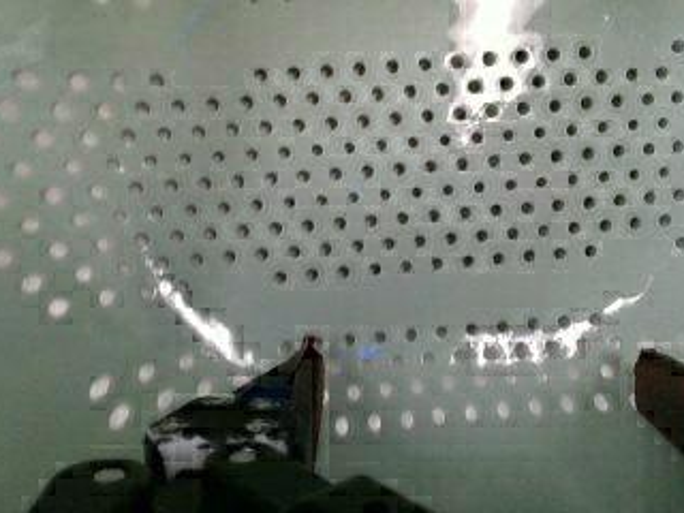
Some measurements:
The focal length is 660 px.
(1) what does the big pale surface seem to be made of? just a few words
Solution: shiny grey metal
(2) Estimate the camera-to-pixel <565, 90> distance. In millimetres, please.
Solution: 170 millimetres
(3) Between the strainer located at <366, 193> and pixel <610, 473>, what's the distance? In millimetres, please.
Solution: 99 millimetres
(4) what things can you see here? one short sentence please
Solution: there's a shiny grey surface full of small round holes, and the dark tips of a gripper at the bottom.
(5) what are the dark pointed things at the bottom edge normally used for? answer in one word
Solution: gripping
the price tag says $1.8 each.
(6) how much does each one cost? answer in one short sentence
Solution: each one costs $1.8.
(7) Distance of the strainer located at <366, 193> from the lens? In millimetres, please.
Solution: 173 millimetres
